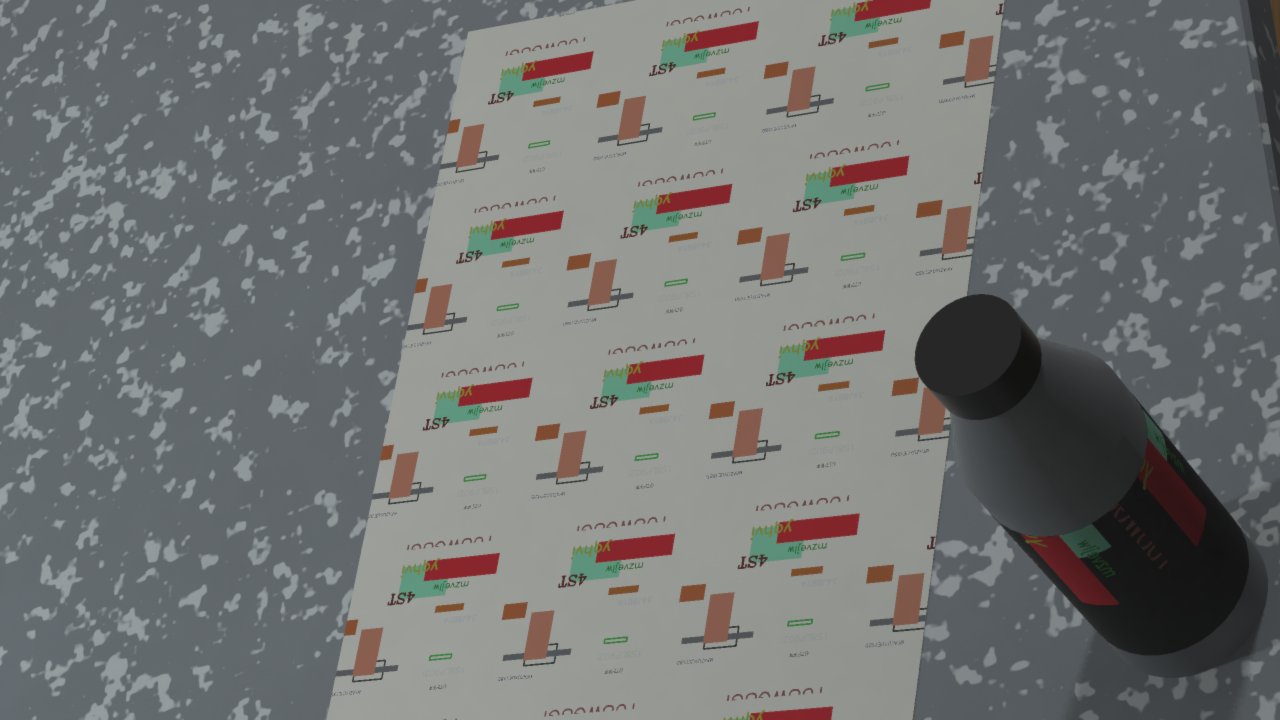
whats closer to the camera the point at (482,678) or the bottle seen at (1092,490)
Answer:
The bottle seen at (1092,490)
How much distance separates the camera from the point at (379,716)? (Unit: cm)
Answer:
123.6 centimetres
With the point at (1167,533) as zero, what's the depth of the point at (636,117)? (Unit: cm)
Answer:
26.2 centimetres
